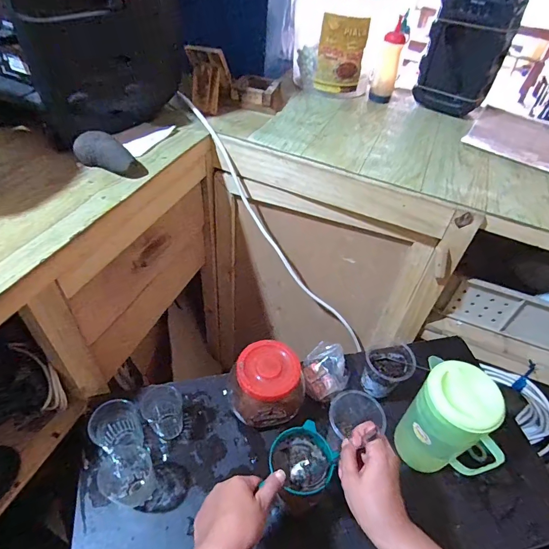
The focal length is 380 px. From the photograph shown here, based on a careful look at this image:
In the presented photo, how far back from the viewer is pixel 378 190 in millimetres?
750

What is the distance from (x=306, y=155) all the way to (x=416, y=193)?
236 millimetres

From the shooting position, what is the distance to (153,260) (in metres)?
0.803

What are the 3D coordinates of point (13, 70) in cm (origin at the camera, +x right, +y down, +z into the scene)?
(-44.6, -34.7, 67.1)

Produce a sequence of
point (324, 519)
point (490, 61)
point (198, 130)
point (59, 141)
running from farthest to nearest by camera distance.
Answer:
point (490, 61) → point (198, 130) → point (59, 141) → point (324, 519)

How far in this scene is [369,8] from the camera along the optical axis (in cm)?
88.5

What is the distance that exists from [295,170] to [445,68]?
0.527 m

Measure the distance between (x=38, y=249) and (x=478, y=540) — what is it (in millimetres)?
816

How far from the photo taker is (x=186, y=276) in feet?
3.352

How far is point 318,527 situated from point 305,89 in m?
1.012

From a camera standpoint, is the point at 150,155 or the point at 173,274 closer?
the point at 150,155

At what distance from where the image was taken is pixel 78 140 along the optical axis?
26.75 inches

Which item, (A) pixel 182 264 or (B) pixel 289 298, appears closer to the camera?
(A) pixel 182 264

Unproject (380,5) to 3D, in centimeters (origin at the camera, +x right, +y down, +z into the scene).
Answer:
(24.5, -62.0, 87.9)

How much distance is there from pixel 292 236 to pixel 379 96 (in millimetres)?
477

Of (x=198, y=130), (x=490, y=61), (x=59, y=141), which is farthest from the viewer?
(x=490, y=61)

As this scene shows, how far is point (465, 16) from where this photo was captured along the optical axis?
2.884ft

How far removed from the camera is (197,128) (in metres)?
0.830

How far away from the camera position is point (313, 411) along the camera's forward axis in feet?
2.316

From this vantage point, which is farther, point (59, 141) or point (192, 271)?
point (192, 271)

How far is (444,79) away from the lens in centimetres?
97.8

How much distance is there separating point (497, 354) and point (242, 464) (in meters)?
0.654

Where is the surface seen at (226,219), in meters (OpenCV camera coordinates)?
(-0.120, -0.137, 0.967)
